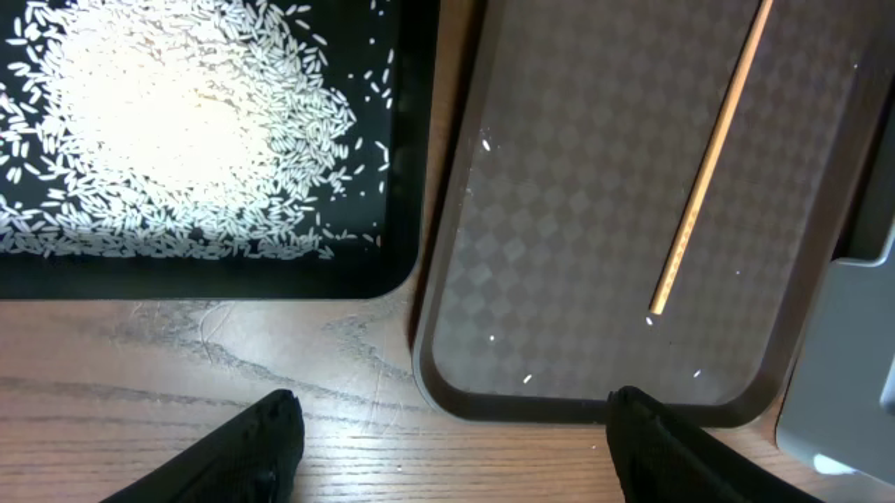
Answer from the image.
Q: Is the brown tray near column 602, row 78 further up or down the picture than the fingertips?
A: up
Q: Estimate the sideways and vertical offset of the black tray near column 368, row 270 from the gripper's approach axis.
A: left by 0.042 m / down by 0.039 m
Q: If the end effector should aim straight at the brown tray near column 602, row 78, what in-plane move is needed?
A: right by 0.086 m / up by 0.048 m
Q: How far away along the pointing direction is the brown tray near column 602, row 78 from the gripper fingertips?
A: 0.206 m
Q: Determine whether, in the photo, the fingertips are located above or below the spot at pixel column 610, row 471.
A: above
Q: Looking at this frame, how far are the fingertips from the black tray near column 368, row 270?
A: 0.147 m
